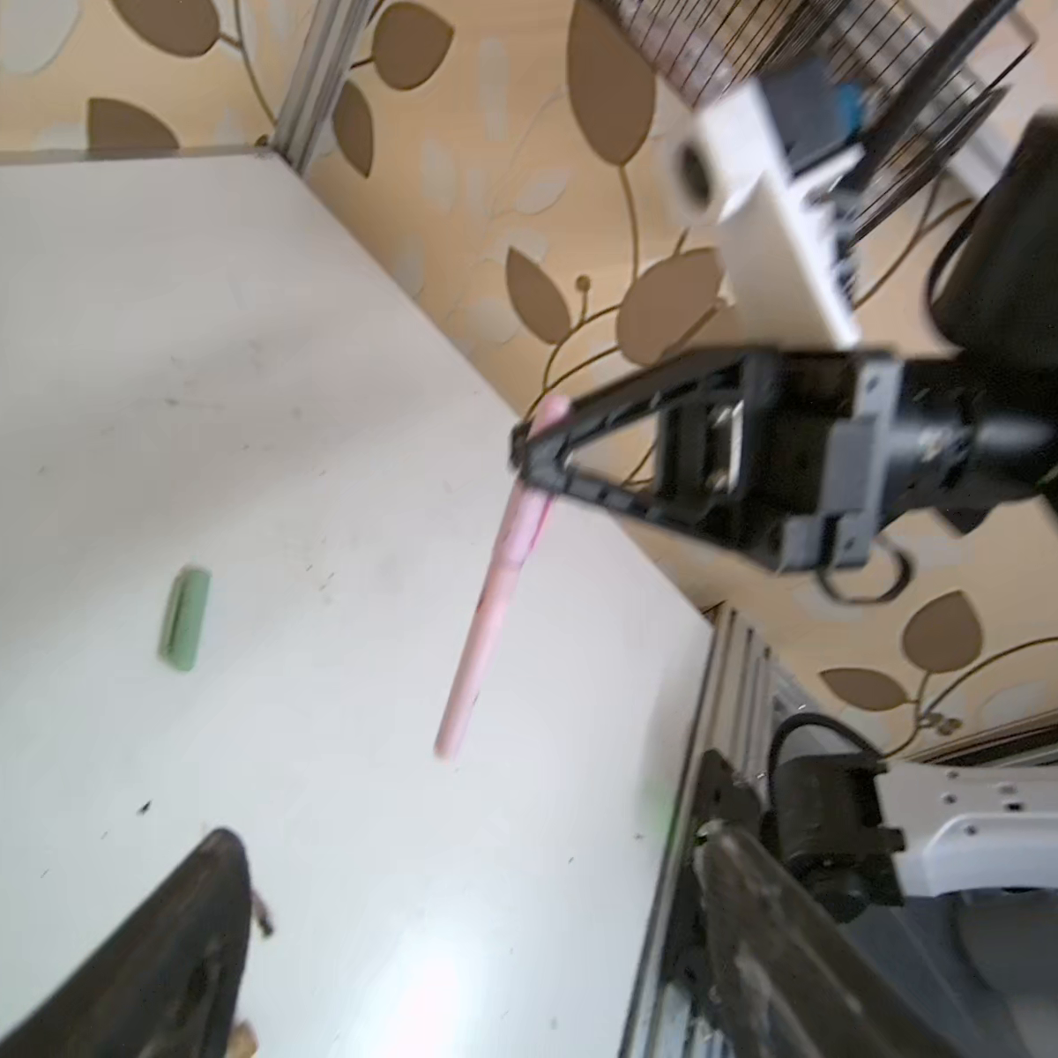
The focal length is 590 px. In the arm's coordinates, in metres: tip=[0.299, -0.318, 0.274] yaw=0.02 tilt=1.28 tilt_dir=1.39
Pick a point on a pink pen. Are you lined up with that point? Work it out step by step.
Pink pen: at (531, 504)
Spot straight below the gripper: (157, 1016)
Offset right in the image ≈ 0.045 m
Offset up in the image ≈ 0.127 m
Image right, in the arm's axes = (cos(yaw), sin(yaw)) = (cos(0.02), sin(0.02)) = (1.000, 0.020)
Image up, in the arm's axes = (-sin(yaw), cos(yaw)) = (-0.020, 1.000)
Move = offset right × image right + offset up × image up = 0.045 × (1.000, 0.020) + 0.127 × (-0.020, 1.000) = (0.042, 0.128) m
Target = tip + move = (0.299, -0.318) + (0.042, 0.128) = (0.341, -0.190) m
Length of the move = √(0.042² + 0.128²) = 0.135 m
Lined up (within 0.02 m)? 0.135 ≥ 0.02, so no
